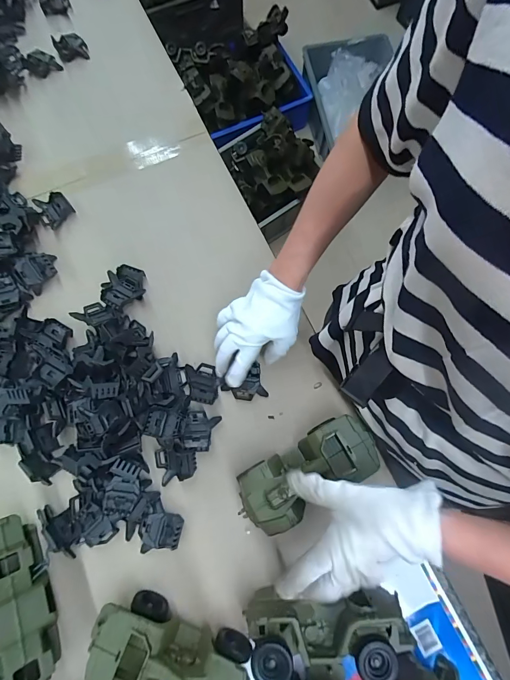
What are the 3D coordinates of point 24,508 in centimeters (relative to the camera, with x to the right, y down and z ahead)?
(-31.6, 23.0, 46.7)

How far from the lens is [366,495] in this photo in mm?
324

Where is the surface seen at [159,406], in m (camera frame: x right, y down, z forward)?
(-0.131, 0.091, 0.468)

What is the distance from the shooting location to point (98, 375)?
479mm

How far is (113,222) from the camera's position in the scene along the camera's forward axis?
1.884 ft

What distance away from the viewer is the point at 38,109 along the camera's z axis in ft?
2.12

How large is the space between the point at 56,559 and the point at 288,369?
0.40 metres

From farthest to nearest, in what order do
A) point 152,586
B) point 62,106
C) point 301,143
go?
1. point 301,143
2. point 62,106
3. point 152,586

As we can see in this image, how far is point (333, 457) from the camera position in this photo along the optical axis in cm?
44.7

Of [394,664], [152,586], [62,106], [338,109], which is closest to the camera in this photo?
[394,664]

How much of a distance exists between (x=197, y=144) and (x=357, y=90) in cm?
106.7

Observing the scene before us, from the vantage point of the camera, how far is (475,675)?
421 mm

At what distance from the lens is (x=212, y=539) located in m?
0.46

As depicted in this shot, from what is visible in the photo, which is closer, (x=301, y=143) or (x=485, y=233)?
(x=485, y=233)

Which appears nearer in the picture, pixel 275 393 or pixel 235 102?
pixel 275 393

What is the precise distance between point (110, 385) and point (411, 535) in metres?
0.37

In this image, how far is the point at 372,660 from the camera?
37.0 centimetres

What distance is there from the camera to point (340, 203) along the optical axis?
0.39 m

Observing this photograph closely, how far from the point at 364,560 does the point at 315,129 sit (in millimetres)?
1499

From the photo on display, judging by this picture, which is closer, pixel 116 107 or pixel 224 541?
pixel 224 541

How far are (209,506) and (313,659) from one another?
7.84 inches

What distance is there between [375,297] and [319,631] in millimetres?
390

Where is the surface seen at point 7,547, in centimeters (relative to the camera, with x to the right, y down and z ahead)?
(-29.6, 24.8, 40.8)
